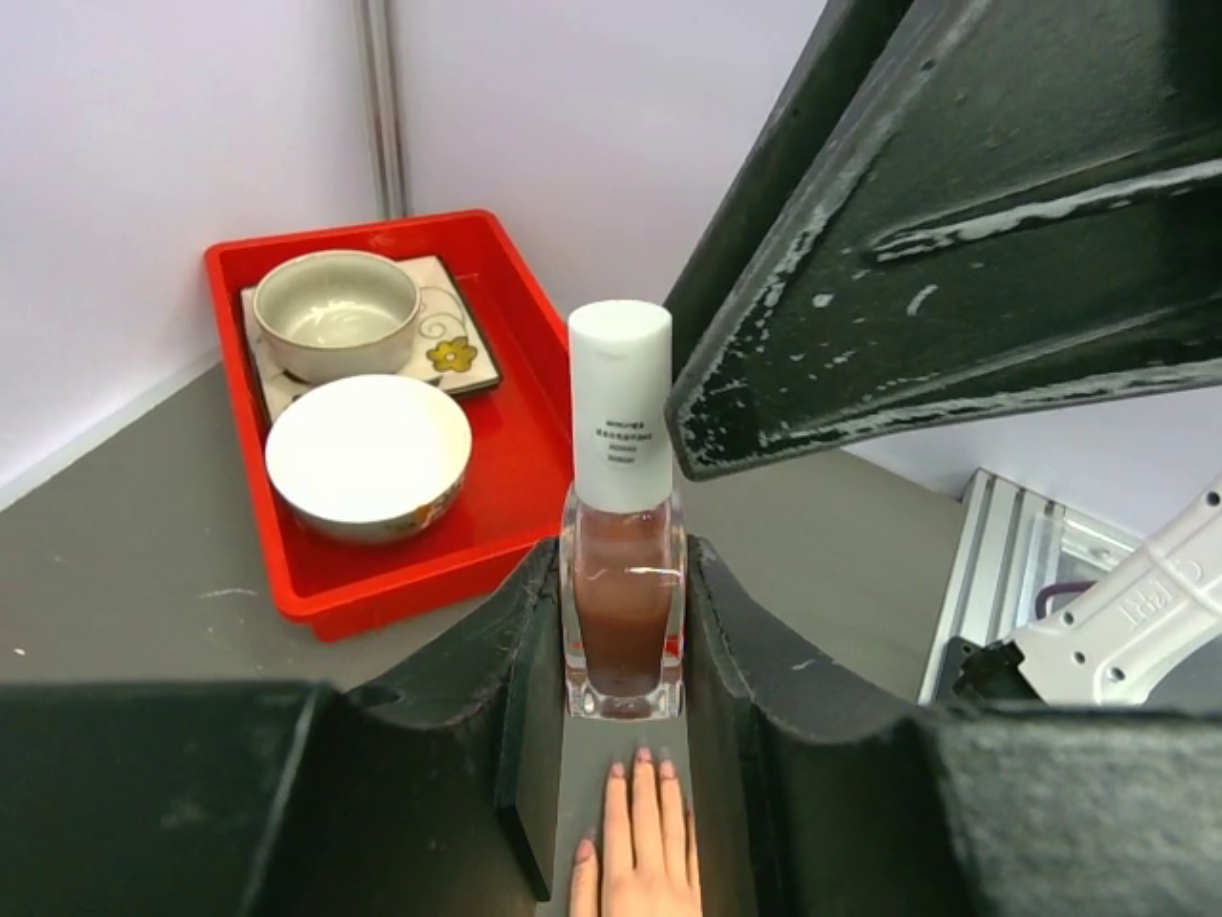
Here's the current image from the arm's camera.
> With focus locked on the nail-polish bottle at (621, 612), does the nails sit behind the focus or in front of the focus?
Behind the focus
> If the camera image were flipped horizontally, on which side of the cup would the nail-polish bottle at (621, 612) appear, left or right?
Left
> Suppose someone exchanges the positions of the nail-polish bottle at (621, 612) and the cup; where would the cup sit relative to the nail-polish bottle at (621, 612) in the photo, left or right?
Right
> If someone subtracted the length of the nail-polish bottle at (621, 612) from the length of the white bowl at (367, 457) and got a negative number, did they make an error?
Yes
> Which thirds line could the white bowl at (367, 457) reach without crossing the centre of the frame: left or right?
Left
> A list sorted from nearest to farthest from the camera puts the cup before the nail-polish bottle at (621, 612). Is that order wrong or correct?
Wrong
